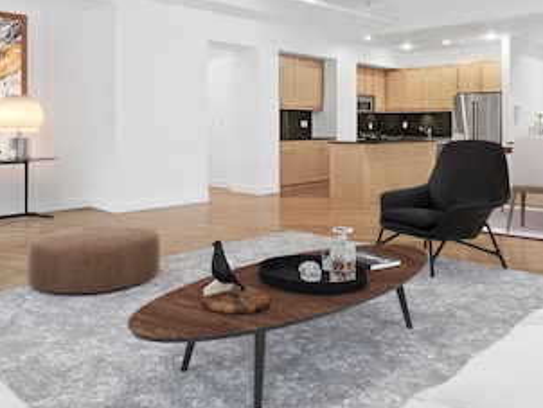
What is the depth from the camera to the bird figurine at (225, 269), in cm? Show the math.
Opposite edges: (216, 239), (242, 290)
Real size across the line of sight ≈ 24.1 cm
Size in pixels = √((242 − 216)² + (290 − 239)²) = 57 px
Focal length ≈ 540 px
Depth = focal length × real size ÷ size in pixels = 540 × 24.1 ÷ 57 = 228.3 cm
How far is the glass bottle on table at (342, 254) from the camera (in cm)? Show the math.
Opposite edges: (342, 226), (342, 282)
Real size across the line of sight ≈ 27.6 cm
Size in pixels = 282 − 226 = 56 px
Depth = focal length × real size ÷ size in pixels = 540 × 27.6 ÷ 56 = 266.1 cm
